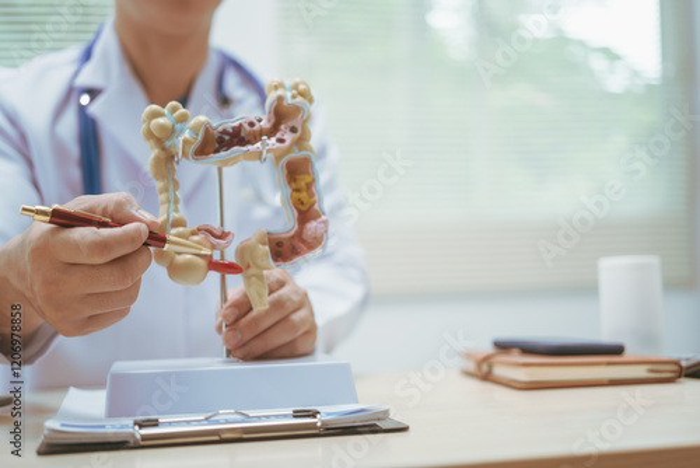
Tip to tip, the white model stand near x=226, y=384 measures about 7 inches.
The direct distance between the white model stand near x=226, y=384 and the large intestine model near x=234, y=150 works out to 7 inches.
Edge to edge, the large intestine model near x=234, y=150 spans 5 inches.
